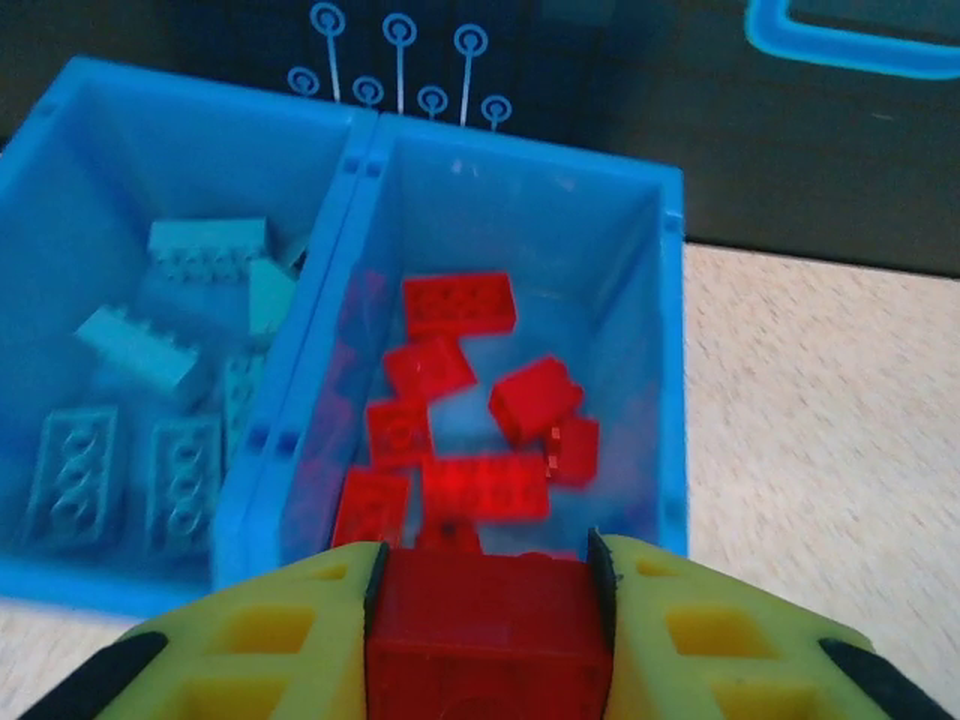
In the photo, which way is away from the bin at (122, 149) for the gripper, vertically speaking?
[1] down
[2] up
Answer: 1
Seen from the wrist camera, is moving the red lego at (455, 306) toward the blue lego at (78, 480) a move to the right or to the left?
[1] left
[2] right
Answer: 1
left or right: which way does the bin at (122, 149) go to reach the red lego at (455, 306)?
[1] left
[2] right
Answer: 2
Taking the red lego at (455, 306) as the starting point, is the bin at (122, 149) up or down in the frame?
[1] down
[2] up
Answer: 2
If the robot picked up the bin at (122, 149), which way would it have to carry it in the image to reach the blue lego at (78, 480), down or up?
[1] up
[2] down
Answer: 2
